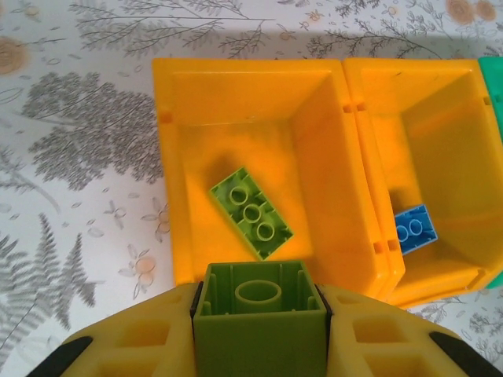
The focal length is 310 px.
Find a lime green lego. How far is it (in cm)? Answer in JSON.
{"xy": [238, 194], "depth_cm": 22.6}
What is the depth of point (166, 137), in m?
0.16
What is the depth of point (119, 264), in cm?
21.3
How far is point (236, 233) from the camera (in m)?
0.23
